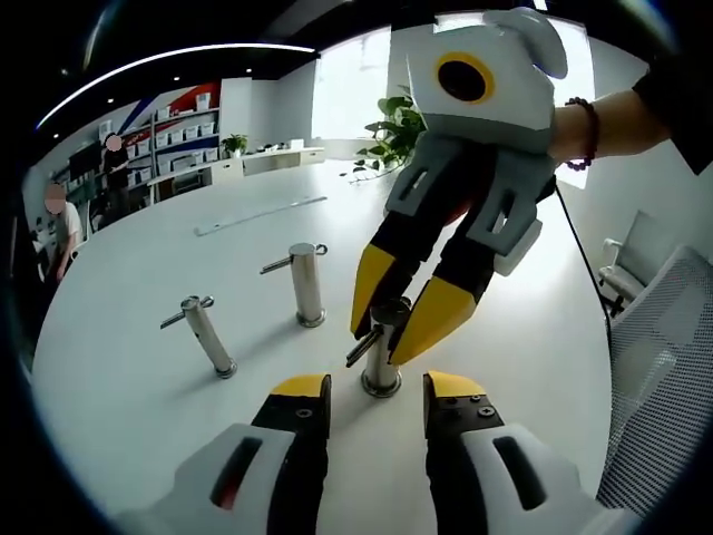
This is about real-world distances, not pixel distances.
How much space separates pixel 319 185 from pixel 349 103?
3328 mm

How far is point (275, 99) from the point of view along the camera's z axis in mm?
4103

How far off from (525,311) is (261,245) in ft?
1.11

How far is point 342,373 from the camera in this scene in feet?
0.49

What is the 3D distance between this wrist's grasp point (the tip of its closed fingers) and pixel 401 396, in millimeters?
33

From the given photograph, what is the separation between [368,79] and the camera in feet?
8.44

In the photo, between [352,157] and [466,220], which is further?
[352,157]

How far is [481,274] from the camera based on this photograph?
9.6 centimetres

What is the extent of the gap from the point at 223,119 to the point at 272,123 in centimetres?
123.8

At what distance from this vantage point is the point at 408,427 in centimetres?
11.6

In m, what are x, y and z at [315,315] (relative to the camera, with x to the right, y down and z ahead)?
(-0.045, 0.035, 0.183)

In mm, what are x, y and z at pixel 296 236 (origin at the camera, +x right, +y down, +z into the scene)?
(-109, -51, 330)

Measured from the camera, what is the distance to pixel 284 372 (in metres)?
0.14

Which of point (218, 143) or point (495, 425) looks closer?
point (495, 425)

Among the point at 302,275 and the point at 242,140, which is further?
the point at 242,140

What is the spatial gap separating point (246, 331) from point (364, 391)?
108mm

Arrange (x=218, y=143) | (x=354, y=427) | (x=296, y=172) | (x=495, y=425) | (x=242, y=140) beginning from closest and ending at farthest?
(x=495, y=425), (x=354, y=427), (x=296, y=172), (x=242, y=140), (x=218, y=143)

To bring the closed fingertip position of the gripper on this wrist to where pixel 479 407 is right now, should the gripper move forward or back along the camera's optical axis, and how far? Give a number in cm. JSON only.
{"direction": "back", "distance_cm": 4.2}

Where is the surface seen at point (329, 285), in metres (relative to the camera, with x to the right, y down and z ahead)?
(-0.042, 0.014, 0.232)

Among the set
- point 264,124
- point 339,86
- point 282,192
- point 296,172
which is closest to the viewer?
point 282,192

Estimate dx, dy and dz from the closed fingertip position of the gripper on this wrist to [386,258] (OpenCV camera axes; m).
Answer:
(0.004, -0.065, 0.002)

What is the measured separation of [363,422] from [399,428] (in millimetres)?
21

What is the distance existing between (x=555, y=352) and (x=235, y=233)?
450mm

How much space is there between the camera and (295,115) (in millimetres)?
3849

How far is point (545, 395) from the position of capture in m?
0.12

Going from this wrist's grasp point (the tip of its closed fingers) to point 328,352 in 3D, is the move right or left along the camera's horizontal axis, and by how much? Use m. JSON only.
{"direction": "left", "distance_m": 0.035}

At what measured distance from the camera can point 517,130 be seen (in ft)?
0.27
